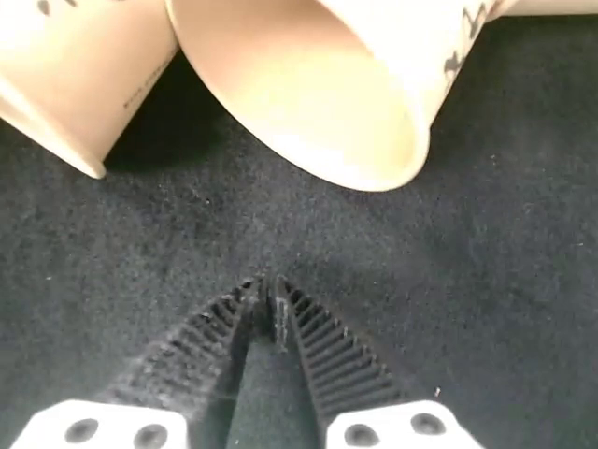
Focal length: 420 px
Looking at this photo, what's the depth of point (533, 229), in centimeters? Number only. 15.9
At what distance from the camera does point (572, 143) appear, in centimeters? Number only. 16.2
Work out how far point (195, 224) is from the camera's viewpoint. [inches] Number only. 6.4
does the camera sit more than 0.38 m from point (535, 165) No
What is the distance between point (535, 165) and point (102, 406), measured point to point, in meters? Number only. 0.161
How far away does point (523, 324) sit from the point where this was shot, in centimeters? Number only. 15.5
